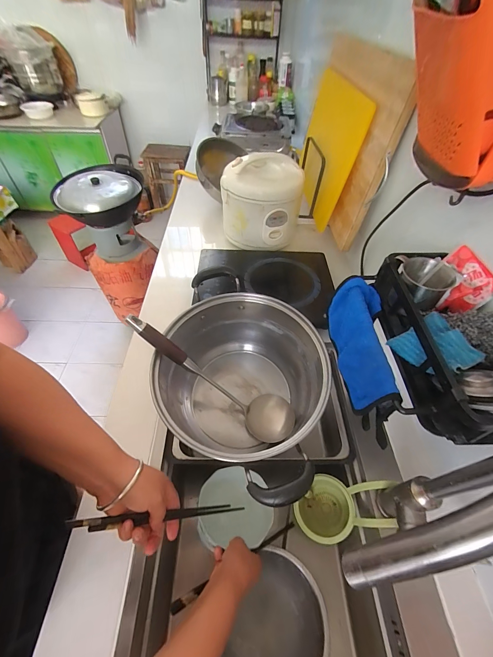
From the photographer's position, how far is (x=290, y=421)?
1.790 feet

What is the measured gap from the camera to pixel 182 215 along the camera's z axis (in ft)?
5.176

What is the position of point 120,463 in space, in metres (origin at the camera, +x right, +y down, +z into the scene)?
(-0.154, 0.166, 0.345)

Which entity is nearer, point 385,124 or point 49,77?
point 385,124

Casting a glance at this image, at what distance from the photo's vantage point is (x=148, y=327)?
45.2cm

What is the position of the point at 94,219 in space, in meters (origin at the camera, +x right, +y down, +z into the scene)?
(-0.585, -0.419, 1.082)

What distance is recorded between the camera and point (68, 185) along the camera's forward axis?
1165mm

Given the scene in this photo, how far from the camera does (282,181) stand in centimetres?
80.4

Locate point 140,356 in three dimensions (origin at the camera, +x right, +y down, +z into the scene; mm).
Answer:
(-591, 158, 1570)

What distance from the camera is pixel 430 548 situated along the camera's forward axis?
160 millimetres

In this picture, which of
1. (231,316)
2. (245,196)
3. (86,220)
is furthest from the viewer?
(86,220)

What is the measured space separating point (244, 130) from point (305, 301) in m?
1.124

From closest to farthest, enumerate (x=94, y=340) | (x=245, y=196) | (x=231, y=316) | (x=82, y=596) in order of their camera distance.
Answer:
(x=82, y=596) < (x=231, y=316) < (x=245, y=196) < (x=94, y=340)

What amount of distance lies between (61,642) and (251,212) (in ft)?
2.898

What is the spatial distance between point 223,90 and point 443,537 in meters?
2.806

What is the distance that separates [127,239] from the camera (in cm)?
133.1

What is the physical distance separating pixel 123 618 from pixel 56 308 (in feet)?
5.868

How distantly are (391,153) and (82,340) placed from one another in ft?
5.588

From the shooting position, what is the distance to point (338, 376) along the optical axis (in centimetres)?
63.2

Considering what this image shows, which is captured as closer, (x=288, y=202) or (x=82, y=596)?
(x=82, y=596)

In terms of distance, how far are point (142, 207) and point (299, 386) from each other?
7.045ft

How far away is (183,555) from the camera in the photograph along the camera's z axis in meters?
0.726

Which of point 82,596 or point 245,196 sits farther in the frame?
point 245,196
